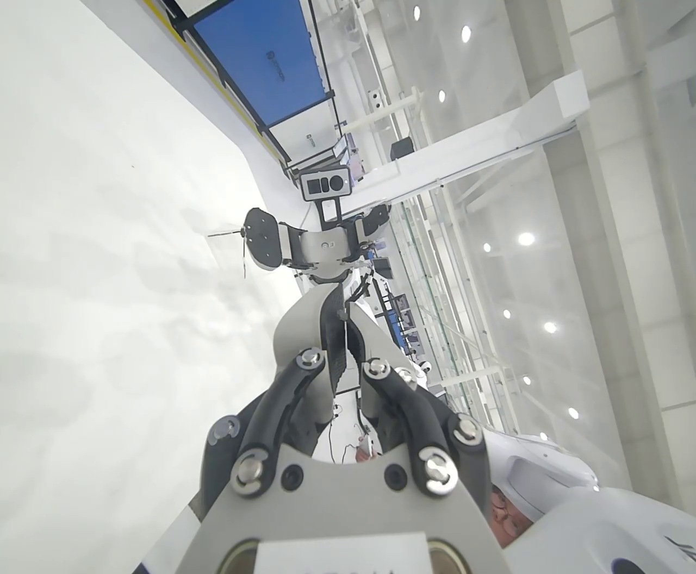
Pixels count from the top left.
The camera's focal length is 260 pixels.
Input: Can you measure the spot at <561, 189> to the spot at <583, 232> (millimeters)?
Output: 495 millimeters
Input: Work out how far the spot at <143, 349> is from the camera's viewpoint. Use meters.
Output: 0.232 meters
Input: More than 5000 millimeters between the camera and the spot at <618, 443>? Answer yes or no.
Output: no
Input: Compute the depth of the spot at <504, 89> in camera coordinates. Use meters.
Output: 2.589 meters
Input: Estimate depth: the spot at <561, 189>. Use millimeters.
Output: 2509 millimeters
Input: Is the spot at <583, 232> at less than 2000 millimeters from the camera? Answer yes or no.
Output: no
